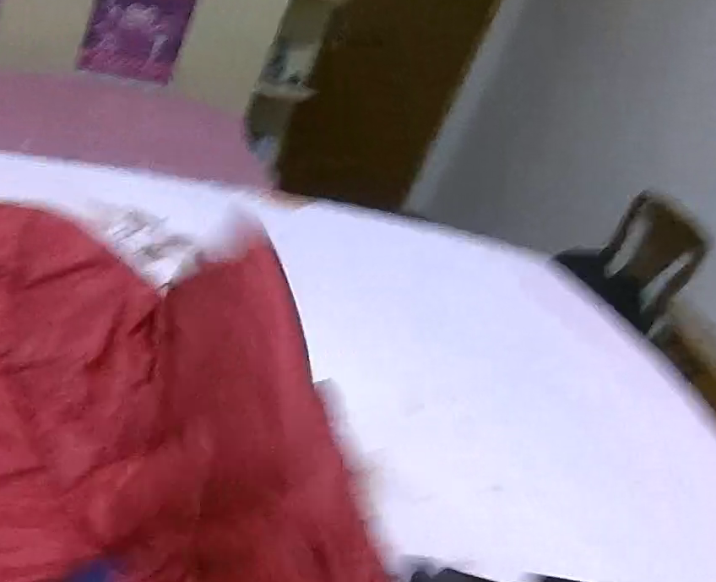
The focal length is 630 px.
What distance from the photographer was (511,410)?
471 millimetres

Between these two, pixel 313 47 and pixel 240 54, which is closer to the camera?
pixel 240 54

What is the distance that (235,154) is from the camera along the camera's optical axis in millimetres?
1740

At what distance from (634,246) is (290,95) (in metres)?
1.69

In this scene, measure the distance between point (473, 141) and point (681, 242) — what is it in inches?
58.93

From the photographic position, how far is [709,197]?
2205 mm

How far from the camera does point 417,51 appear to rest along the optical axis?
3297 millimetres

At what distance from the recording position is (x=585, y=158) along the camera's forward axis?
9.124ft

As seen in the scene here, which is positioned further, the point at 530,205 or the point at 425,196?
the point at 425,196

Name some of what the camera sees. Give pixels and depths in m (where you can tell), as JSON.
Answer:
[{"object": "wooden chair", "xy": [657, 258], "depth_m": 2.285}, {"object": "red quilted jacket", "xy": [40, 453]}, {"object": "floral bed sheet", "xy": [529, 383], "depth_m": 0.523}, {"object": "brown door", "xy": [411, 30], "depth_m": 3.223}]

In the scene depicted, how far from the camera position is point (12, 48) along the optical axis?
6.960 ft

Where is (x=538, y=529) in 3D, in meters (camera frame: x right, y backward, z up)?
(0.113, -0.352, -0.138)

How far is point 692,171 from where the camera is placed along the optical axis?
7.501ft

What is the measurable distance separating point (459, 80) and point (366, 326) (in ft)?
10.86

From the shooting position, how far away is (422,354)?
491 millimetres

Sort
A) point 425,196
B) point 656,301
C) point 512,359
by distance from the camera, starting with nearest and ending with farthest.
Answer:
1. point 512,359
2. point 656,301
3. point 425,196

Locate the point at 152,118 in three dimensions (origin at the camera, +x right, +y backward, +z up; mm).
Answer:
(-592, -1786, 537)

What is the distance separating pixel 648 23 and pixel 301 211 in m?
2.63
